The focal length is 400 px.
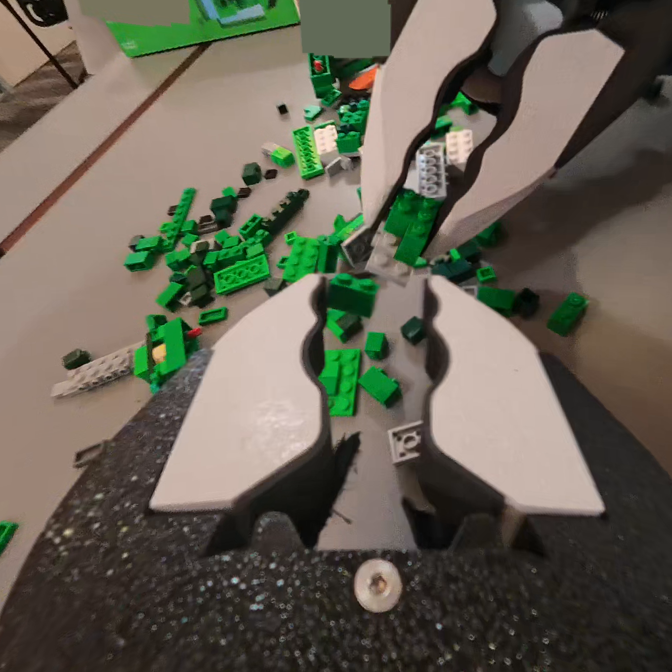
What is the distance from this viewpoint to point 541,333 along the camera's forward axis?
0.167 meters

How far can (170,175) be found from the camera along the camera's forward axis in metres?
0.340

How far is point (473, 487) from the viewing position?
65 millimetres

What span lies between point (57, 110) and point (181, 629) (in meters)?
0.641

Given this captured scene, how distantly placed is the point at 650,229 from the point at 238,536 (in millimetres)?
214

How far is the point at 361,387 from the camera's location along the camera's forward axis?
0.599 ft

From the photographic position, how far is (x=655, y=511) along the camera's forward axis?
5.9 cm

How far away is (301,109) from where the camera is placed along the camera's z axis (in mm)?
336

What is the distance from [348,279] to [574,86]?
3.92 inches

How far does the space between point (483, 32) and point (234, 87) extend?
351 millimetres

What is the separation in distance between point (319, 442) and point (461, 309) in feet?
0.182

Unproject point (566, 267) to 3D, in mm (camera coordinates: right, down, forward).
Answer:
(111, -33, 178)

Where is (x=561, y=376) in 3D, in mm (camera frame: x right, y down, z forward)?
(50, 9, 83)

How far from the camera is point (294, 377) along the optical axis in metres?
0.088

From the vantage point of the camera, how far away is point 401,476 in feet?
0.516

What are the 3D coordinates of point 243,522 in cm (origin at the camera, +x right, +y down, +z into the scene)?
(-1.4, 2.9, 6.6)

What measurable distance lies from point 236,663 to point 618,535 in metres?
0.053

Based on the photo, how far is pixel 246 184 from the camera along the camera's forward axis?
0.296 metres
